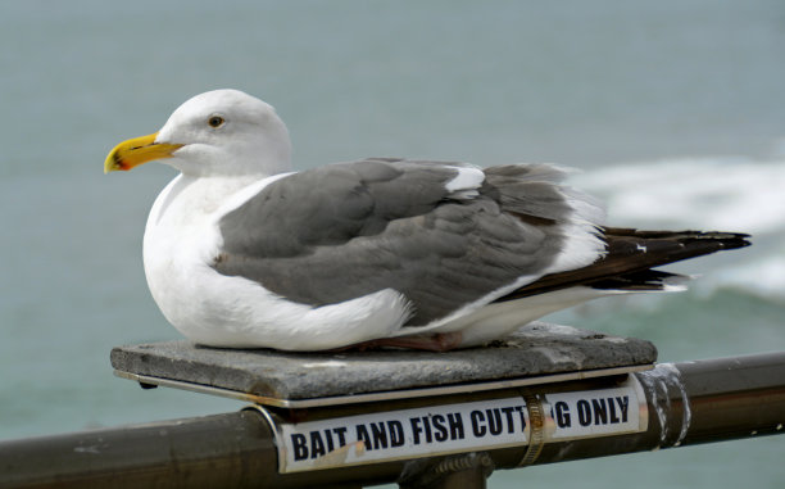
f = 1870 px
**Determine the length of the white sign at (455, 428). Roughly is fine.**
1 foot

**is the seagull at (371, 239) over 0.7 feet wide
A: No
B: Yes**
A: No

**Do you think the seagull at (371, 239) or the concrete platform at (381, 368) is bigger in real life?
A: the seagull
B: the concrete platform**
A: the seagull

